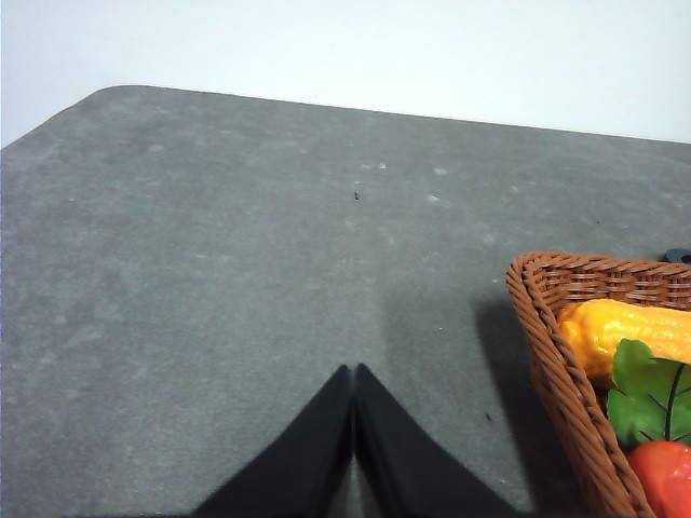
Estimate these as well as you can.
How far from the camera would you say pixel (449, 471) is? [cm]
It's roughly 7.8 centimeters from the lens.
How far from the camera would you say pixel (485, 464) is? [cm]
It's roughly 24.8 centimeters from the lens.
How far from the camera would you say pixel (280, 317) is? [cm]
It's roughly 32.4 centimeters from the lens.
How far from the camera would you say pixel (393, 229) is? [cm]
It's roughly 43.9 centimeters from the lens.
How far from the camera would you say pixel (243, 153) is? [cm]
It's roughly 54.4 centimeters from the lens.
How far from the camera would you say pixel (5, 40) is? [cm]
It's roughly 66.7 centimeters from the lens.
